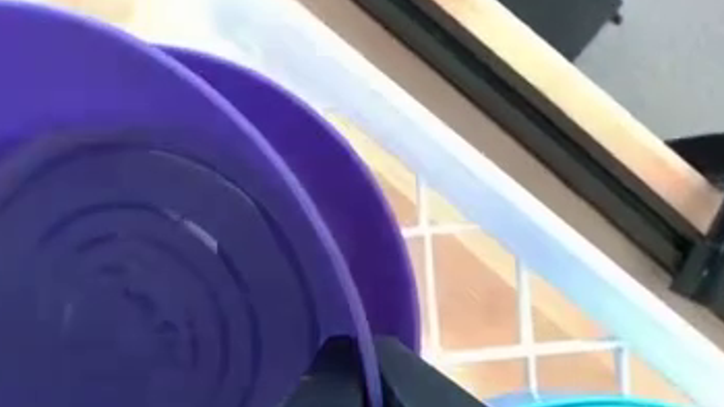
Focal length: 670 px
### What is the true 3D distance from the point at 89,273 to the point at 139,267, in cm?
I'd say 1.1 centimetres.

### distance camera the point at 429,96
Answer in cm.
32.6 centimetres.

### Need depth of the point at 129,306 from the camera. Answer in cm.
The camera is 14.0 centimetres from the point at 129,306.

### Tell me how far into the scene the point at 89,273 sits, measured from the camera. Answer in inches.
5.5 inches from the camera.

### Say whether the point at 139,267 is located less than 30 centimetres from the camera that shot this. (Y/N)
Y

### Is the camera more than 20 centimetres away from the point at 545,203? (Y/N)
Y

